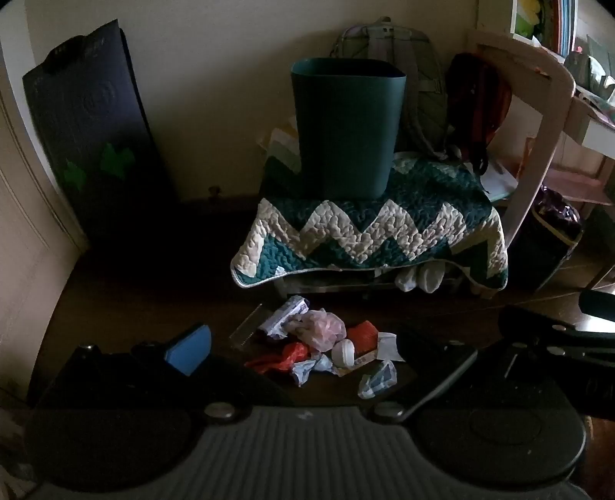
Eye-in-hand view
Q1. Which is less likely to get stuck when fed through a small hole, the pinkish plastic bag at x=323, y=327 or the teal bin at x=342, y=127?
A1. The pinkish plastic bag.

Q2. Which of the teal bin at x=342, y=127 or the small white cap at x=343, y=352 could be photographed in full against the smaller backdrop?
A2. The small white cap.

